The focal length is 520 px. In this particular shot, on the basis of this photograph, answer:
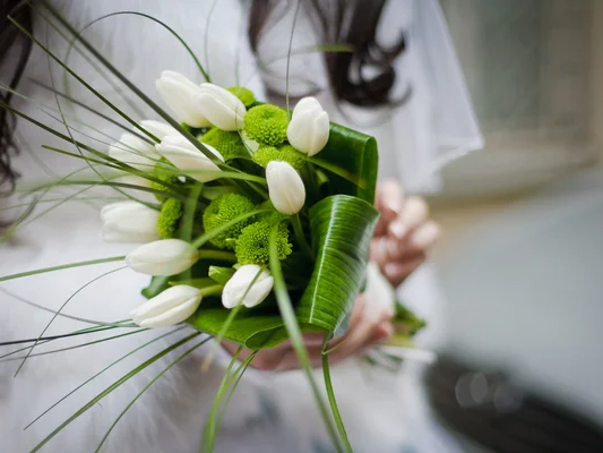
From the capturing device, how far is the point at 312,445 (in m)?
0.52

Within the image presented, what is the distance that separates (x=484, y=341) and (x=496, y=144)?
0.84 metres

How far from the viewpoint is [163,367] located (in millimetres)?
426

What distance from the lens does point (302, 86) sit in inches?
24.3

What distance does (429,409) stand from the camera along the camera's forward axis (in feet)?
2.34

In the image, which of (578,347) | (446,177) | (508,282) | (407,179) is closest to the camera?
(407,179)

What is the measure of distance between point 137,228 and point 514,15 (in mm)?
1745

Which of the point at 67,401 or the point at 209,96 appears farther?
the point at 67,401

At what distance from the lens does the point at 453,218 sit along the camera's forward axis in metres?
1.82

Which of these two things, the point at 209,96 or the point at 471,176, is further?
the point at 471,176

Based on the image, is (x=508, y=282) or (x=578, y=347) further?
(x=508, y=282)

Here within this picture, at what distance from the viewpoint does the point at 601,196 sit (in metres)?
1.41

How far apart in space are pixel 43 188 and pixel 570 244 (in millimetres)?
1347

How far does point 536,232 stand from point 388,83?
92 cm

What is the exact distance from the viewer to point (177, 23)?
0.49 m

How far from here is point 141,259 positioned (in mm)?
316

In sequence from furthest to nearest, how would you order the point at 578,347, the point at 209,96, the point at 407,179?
the point at 578,347 → the point at 407,179 → the point at 209,96

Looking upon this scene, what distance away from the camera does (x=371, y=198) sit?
1.26 feet

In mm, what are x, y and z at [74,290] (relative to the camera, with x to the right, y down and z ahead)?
(-177, 50, 412)

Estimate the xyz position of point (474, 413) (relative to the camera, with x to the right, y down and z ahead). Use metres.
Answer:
(0.31, 0.34, 0.94)

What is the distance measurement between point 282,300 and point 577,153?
1964mm

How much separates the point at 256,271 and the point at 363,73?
0.46 m

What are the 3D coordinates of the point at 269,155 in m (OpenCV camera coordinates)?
(-0.02, -0.04, 0.32)
